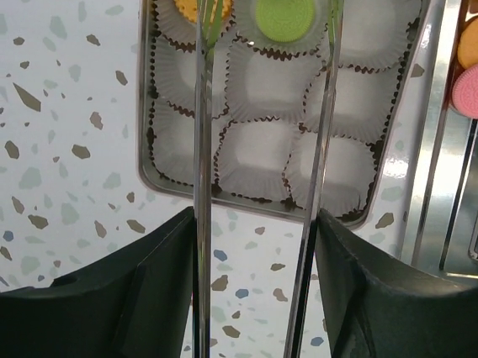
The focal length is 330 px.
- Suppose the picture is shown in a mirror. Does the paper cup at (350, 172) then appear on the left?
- Yes.
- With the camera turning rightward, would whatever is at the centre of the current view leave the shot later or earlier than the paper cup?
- Earlier.
